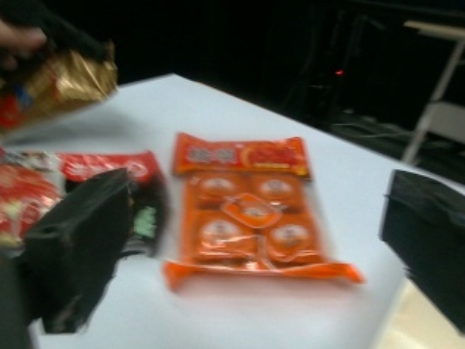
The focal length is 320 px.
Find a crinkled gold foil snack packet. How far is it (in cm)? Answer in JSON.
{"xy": [65, 80], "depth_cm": 40.8}
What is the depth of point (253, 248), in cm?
28.9
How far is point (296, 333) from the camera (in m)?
0.250
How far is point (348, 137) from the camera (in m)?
1.954
